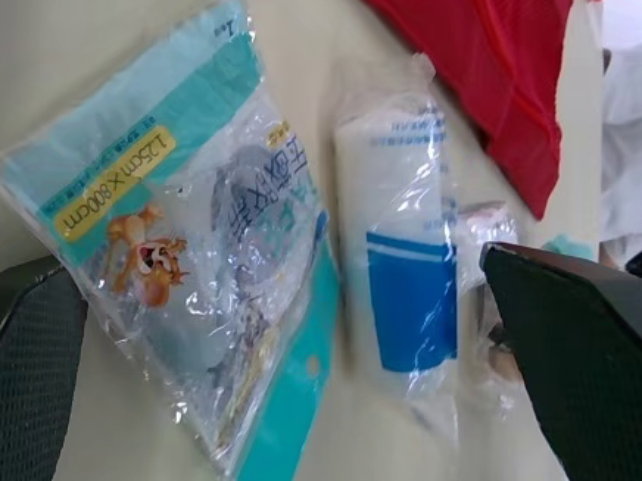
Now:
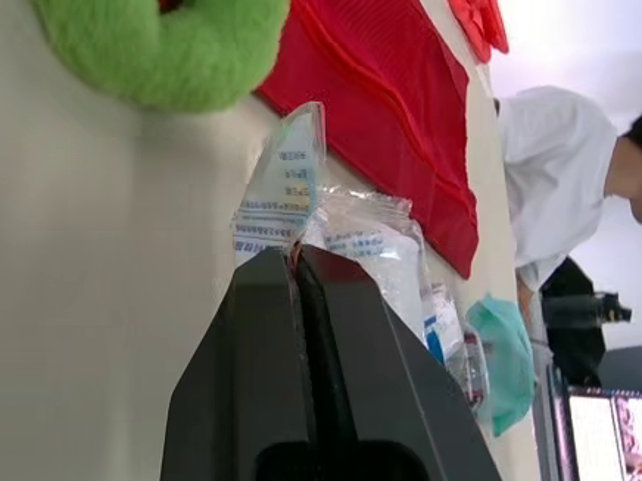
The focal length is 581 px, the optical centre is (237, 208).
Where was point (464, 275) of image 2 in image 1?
[537, 215]
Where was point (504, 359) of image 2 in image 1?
hidden
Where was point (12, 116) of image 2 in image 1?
out of view
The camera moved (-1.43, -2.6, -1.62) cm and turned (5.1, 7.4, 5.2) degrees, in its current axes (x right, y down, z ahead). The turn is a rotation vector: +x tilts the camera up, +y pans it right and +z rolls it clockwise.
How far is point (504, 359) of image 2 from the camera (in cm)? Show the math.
Match in image 1: hidden, so can't triangulate
Depth ≈ 36.3 cm
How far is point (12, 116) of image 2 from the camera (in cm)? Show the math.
Match in image 1: out of view, so can't triangulate
Depth ≈ 11.0 cm
